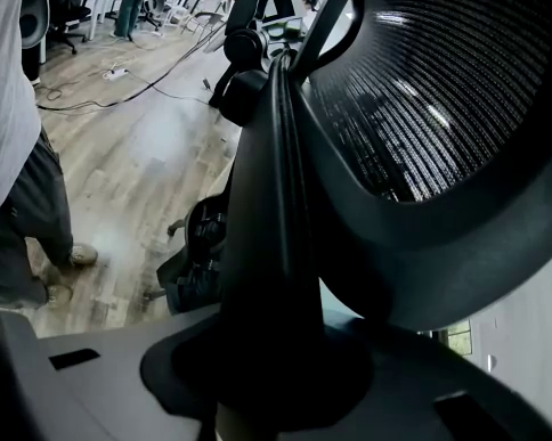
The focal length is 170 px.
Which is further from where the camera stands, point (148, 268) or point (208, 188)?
point (208, 188)

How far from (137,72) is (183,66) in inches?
32.72

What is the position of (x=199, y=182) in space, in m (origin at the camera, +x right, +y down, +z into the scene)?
(-0.687, -0.338, 1.415)

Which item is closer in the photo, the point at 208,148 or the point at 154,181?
the point at 154,181

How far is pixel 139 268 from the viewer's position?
2.956 feet

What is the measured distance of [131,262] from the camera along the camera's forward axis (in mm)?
877

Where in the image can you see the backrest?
(439, 92)

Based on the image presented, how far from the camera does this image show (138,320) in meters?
0.784

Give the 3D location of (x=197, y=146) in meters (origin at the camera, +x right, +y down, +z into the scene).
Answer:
(-0.787, -0.760, 1.543)

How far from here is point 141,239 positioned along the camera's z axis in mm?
967

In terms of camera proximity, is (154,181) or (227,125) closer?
(154,181)

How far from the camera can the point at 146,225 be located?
3.342ft

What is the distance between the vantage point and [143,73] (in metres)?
1.371

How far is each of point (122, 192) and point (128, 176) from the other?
5.86 inches

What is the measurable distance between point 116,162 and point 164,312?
120.8cm

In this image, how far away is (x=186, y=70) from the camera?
188.5 centimetres

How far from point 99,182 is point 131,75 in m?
1.634

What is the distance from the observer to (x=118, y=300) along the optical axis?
0.746 m
